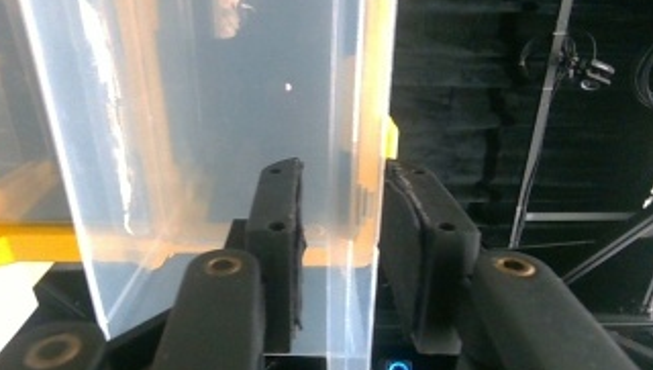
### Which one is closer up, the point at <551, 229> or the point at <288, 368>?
the point at <288, 368>

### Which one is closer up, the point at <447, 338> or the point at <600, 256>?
the point at <447, 338>

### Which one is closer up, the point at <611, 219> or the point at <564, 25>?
the point at <564, 25>

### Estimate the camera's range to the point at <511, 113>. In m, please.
2.01 m

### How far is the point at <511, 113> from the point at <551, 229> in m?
0.60 m

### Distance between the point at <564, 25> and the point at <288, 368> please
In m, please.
1.70 m

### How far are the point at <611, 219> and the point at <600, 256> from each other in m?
1.01 m

